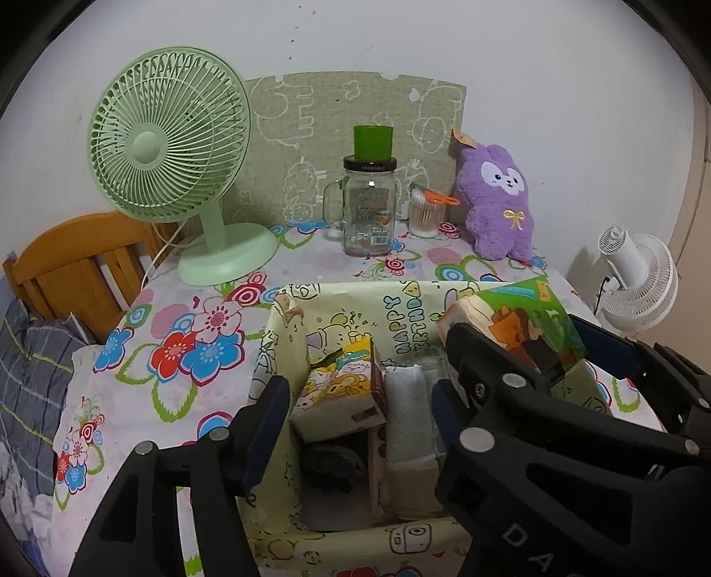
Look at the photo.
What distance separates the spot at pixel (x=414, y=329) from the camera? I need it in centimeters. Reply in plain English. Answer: From the viewpoint of this photo, the spot at pixel (x=414, y=329) is 19.9 centimeters away.
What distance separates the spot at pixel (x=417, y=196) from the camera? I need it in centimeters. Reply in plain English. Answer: From the viewpoint of this photo, the spot at pixel (x=417, y=196) is 41.6 centimeters away.
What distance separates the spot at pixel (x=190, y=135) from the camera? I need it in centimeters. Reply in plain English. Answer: From the viewpoint of this photo, the spot at pixel (x=190, y=135) is 18.5 centimeters away.
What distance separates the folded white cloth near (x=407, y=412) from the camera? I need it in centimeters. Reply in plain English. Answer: From the viewpoint of this photo, the folded white cloth near (x=407, y=412) is 14.6 centimeters away.
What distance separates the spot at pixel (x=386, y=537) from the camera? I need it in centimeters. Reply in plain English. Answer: From the viewpoint of this photo, the spot at pixel (x=386, y=537) is 7.2 centimeters away.
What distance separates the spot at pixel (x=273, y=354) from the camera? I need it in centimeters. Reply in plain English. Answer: From the viewpoint of this photo, the spot at pixel (x=273, y=354) is 13.9 centimeters away.
